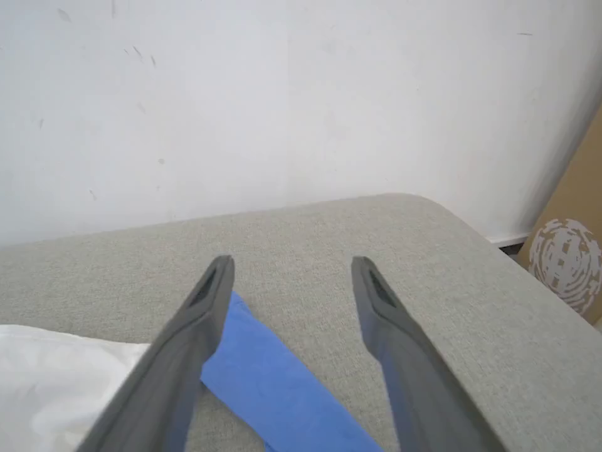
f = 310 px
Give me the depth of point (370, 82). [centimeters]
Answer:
53.7 cm
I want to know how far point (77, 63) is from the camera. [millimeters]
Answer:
409 mm
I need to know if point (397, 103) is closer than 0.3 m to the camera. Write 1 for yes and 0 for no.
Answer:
0
